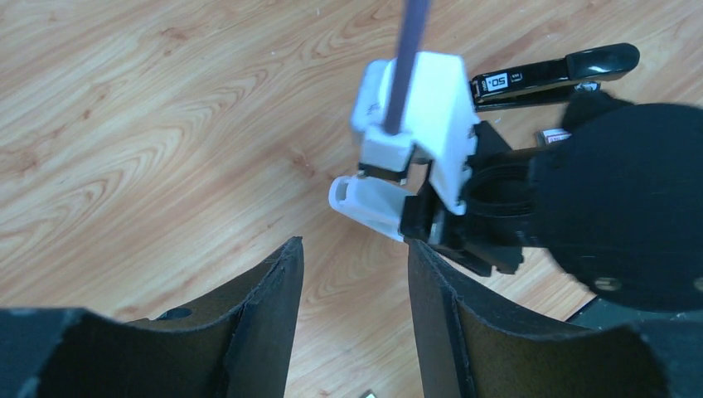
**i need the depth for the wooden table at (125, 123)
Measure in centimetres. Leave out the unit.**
34.3

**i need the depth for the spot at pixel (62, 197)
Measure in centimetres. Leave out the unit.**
33.3

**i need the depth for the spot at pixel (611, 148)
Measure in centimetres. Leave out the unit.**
9.3

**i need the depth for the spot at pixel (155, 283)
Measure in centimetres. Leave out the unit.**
33.5

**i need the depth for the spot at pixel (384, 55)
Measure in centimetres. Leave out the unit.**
37.3

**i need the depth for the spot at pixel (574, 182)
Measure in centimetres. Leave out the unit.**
10.2

